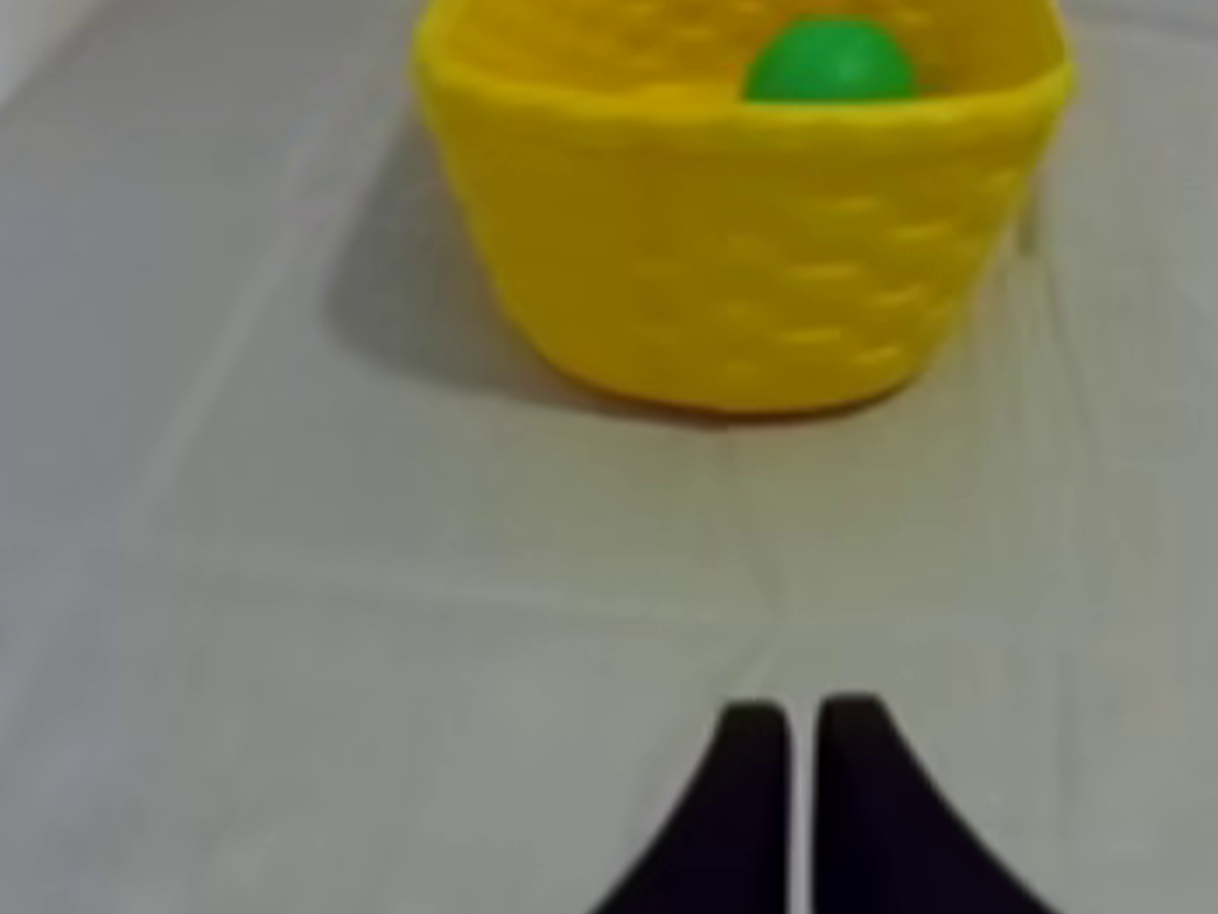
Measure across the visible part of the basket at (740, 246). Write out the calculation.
Physical span: about 17.4 cm
Opposite edges: (432, 127), (1051, 127)
Apparent span = 1051 - 432 = 619 px
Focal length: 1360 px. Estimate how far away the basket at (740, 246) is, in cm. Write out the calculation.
Distance from the camera = focal length * physical span / apparent span = 1360 * 17.4 / 619 = 38.2 cm
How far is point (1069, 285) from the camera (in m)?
0.504
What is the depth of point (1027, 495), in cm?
41.7
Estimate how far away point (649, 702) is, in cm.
35.4
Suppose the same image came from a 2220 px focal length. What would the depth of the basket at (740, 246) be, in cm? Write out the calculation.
Distance from the camera = focal length * physical span / apparent span = 2220 * 17.4 / 619 = 62.4 cm
